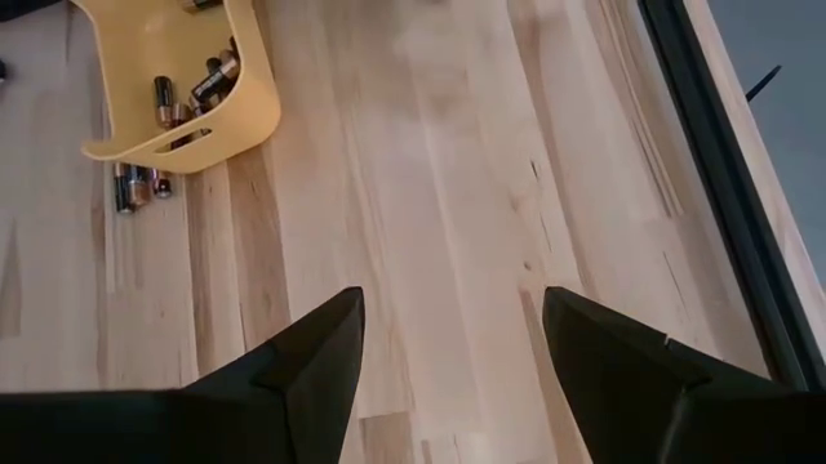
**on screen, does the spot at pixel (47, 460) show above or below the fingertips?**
below

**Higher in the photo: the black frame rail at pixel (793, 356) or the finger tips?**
the finger tips

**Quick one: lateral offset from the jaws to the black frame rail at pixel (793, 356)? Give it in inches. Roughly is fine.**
right by 8

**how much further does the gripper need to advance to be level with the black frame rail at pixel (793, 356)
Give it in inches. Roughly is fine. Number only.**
4

